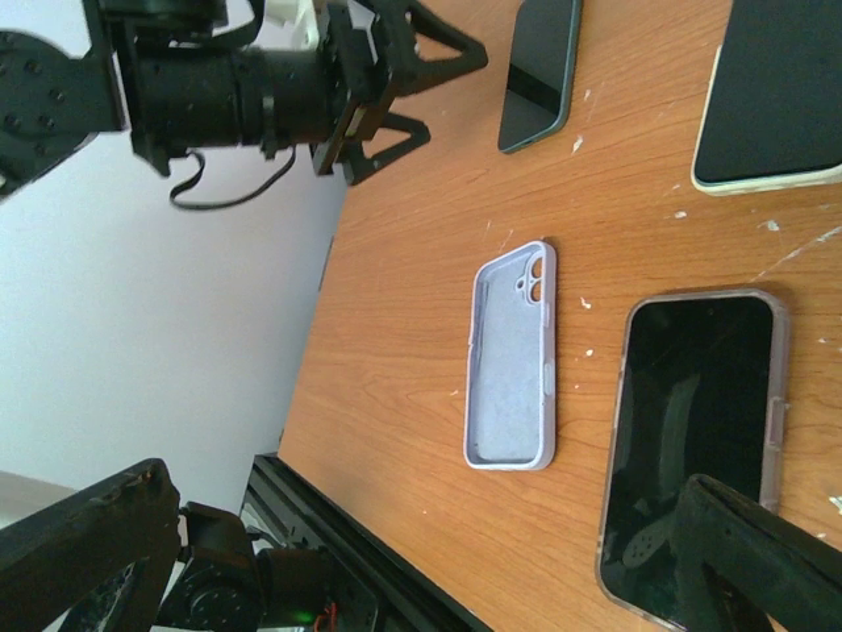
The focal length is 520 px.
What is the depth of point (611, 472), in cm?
26.1
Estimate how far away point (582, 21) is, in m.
0.39
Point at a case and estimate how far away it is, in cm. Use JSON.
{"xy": [509, 407], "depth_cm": 34.2}
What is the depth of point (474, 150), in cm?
47.0
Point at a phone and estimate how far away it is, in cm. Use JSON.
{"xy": [703, 375], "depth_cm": 23.4}
